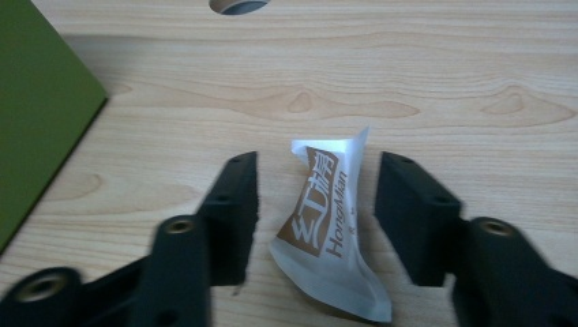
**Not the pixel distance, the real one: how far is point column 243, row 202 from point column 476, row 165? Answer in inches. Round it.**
4 in

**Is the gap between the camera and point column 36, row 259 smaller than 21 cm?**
Yes

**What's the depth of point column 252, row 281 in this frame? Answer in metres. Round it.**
0.11 m

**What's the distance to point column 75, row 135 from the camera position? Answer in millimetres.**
154 mm

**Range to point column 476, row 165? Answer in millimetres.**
124 mm

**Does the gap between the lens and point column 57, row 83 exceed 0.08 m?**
Yes

